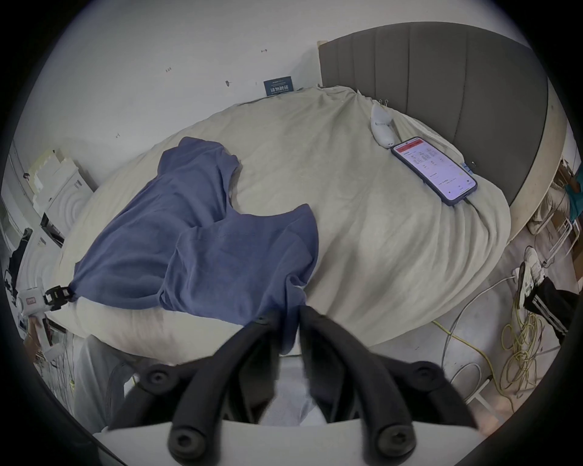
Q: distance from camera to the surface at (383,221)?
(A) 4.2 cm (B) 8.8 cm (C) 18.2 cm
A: C
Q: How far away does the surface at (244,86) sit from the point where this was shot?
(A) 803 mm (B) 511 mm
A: A
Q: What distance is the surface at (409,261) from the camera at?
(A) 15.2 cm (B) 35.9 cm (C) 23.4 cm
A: A
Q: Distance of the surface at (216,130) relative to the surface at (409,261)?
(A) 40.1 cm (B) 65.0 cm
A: B
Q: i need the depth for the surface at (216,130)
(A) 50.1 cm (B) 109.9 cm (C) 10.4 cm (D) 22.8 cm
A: A
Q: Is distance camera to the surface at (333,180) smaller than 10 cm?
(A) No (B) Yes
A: A
